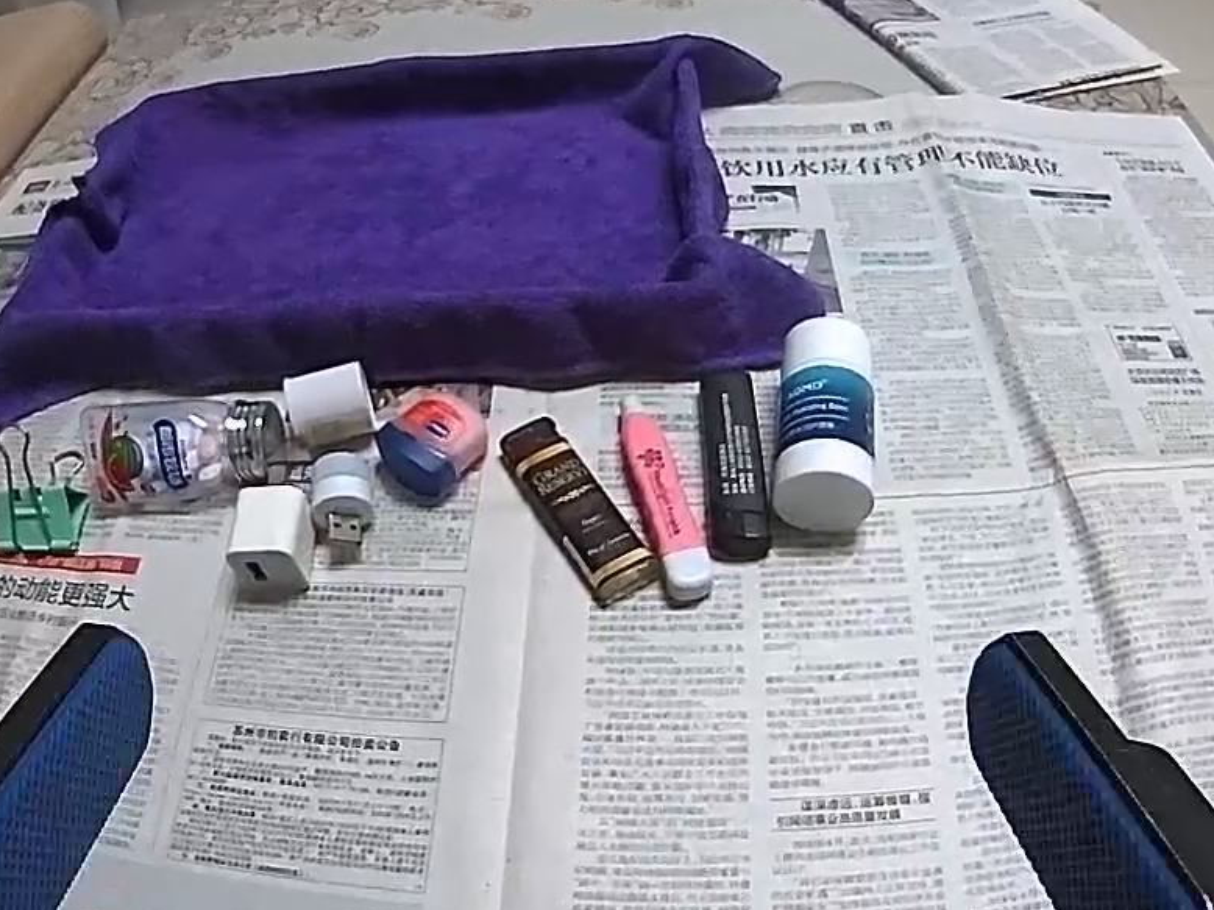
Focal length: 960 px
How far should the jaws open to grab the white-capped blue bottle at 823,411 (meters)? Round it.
0.03 meters
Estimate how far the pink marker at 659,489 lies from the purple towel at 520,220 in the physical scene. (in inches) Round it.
7 inches
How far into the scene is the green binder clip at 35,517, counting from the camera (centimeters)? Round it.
35 centimeters
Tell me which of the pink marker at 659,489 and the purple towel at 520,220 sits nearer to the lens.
The pink marker
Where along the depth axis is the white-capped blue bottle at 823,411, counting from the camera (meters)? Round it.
0.33 meters
